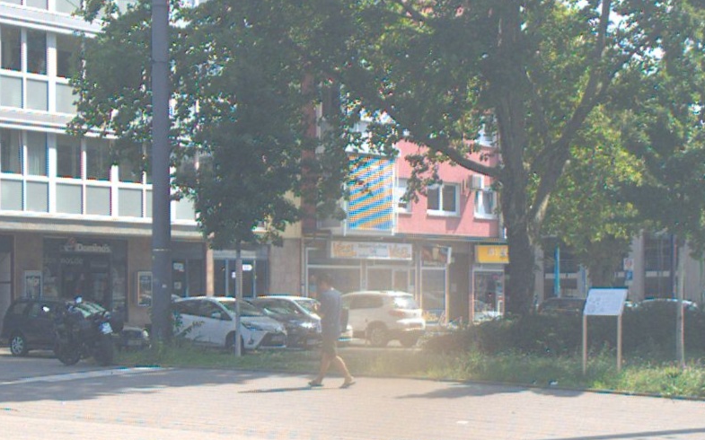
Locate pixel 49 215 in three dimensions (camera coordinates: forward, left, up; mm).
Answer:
(40150, 8485, 147)

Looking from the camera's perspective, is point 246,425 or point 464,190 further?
point 464,190

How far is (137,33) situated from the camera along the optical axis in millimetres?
32643

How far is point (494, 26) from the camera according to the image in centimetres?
3311

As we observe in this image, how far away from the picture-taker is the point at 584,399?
19401mm

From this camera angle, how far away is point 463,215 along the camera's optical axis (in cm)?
5957

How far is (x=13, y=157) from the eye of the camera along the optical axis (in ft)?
131

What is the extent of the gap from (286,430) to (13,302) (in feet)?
86.4

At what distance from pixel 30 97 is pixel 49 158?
168 centimetres

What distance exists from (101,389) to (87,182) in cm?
2063

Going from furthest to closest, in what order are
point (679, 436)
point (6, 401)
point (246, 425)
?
point (6, 401) → point (246, 425) → point (679, 436)

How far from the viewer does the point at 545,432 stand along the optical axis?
16105 mm

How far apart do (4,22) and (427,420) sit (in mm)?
25714

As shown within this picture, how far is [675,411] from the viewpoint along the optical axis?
1792 cm

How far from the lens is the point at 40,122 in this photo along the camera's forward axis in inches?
1572

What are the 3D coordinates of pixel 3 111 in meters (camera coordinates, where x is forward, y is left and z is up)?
(38.92, 9.49, 2.82)

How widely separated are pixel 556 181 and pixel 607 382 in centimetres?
2285

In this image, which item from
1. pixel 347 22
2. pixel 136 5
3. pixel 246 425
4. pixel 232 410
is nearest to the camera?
pixel 246 425

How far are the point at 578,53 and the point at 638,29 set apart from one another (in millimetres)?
6752

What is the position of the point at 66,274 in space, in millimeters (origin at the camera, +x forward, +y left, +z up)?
(43873, 8732, -1565)

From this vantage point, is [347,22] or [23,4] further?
[23,4]

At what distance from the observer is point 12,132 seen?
40.0 m

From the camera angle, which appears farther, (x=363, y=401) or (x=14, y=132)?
(x=14, y=132)
